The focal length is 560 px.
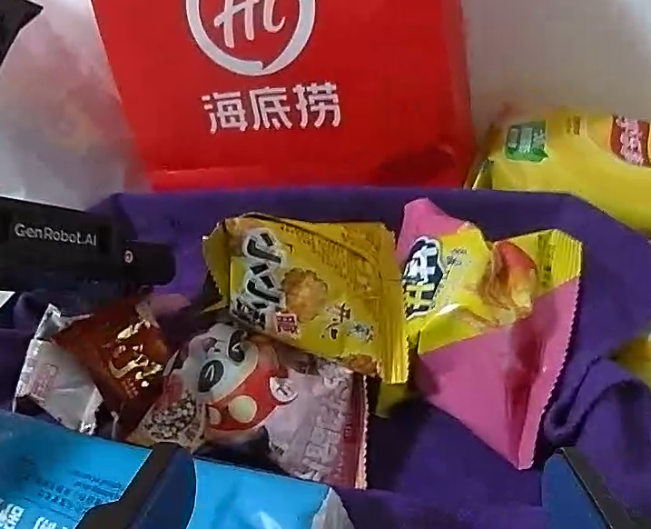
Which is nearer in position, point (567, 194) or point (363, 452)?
point (363, 452)

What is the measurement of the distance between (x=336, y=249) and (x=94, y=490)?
0.390ft

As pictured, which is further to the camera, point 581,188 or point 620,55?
point 620,55

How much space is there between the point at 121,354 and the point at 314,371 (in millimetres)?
101

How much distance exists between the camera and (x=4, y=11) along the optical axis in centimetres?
16.7

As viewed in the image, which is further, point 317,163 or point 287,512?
point 317,163

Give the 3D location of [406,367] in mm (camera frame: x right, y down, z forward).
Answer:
(30, 38, 204)

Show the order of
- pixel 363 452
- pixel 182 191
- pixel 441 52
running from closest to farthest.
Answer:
pixel 363 452, pixel 441 52, pixel 182 191

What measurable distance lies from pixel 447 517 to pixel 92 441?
12.1 centimetres

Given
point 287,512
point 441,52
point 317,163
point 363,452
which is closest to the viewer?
point 287,512

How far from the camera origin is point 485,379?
0.197 m

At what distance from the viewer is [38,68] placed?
14.50 inches

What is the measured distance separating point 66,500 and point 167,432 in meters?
0.054

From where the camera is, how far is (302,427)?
19.2cm

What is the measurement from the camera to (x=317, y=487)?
0.494ft

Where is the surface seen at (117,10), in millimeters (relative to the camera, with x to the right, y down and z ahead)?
(-137, -167, 322)

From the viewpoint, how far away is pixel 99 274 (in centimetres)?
18.4

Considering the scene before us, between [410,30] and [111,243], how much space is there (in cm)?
18.9

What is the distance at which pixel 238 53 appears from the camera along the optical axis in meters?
0.318

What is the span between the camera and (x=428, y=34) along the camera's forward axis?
0.901ft

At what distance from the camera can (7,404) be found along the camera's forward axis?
27.8cm

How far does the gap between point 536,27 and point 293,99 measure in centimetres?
19.5

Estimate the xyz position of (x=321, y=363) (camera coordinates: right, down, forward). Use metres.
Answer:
(-0.001, 0.036, 0.205)
